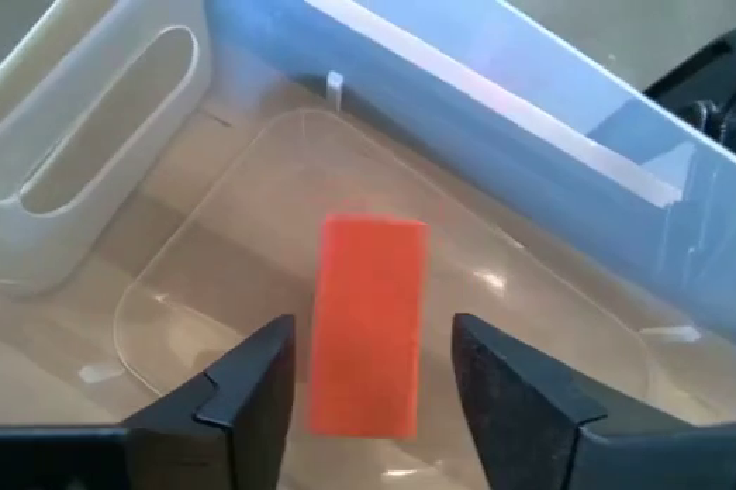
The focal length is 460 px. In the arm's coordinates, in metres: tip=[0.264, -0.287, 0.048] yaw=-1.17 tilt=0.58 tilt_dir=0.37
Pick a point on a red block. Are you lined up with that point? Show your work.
Red block: at (366, 340)
Going straight down, the gripper lands at: (379, 332)
Gap right in the image: about -0.003 m
Gap up in the image: about -0.002 m
Image right, in the arm's axes = (cos(yaw), sin(yaw)) = (cos(-1.17), sin(-1.17)) = (0.390, -0.921)
Image up, in the arm's axes = (-sin(yaw), cos(yaw)) = (0.921, 0.390)
Move = gap right * image right + gap up * image up = -0.003 * (0.390, -0.921) + (-0.002) * (0.921, 0.390) = (-0.003, 0.002) m
Goal = tip + move = (0.264, -0.287) + (-0.003, 0.002) = (0.261, -0.285) m
Length of the move = sqrt((-0.003)^2 + 0.002^2) = 0.004 m
Lined up (within 0.02 m)? 0.004 < 0.02, so yes
